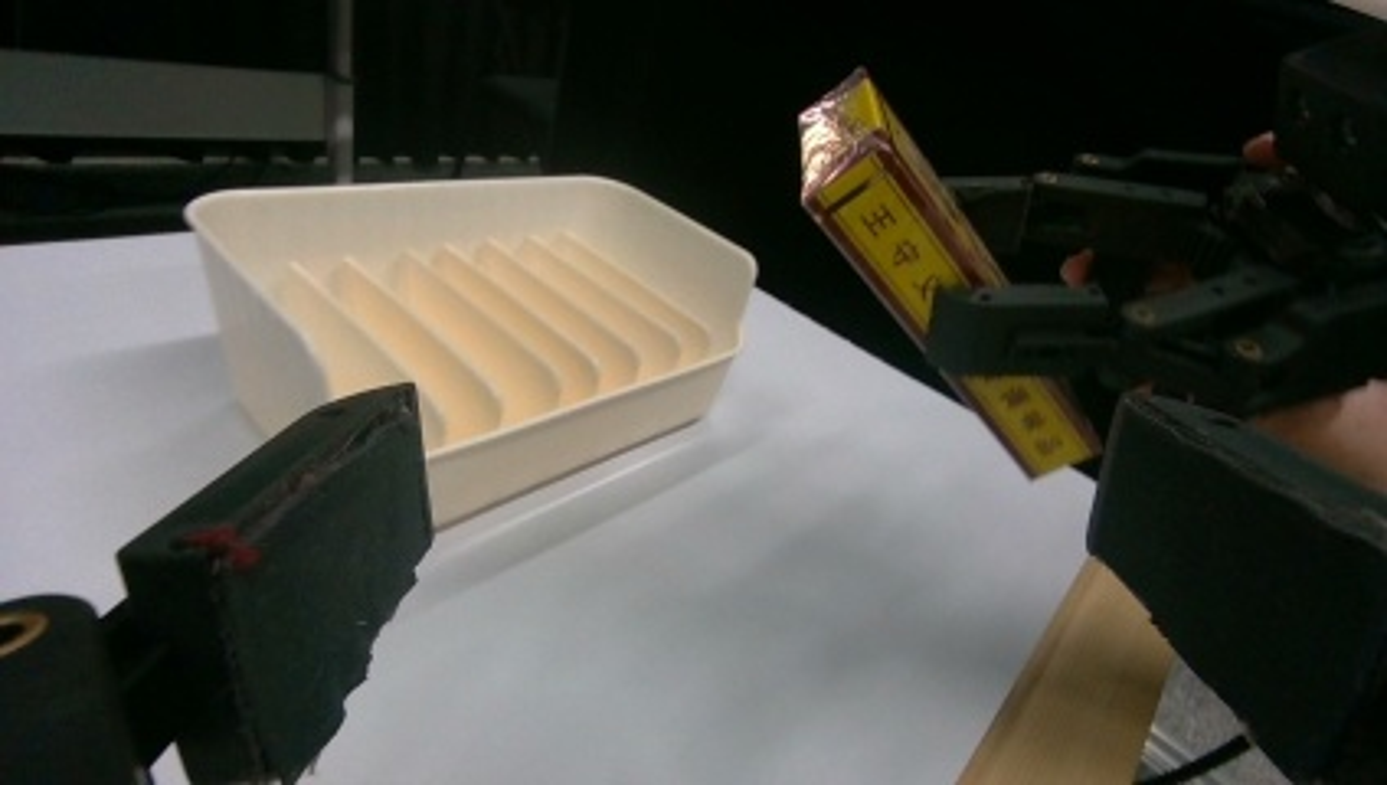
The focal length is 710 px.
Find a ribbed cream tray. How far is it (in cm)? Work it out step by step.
Pixel: (531, 292)
Endpoints: (230, 363), (740, 339)
Size in pixels = √((740 − 230)² + (363 − 339)²) = 511 px
Actual size ≈ 23.8 cm
Distance from the camera = focal length × actual size ÷ size in pixels = 710 × 23.8 ÷ 511 = 33.1 cm
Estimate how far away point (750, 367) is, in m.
0.48
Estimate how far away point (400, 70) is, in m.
2.19
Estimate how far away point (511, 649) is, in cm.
25.4
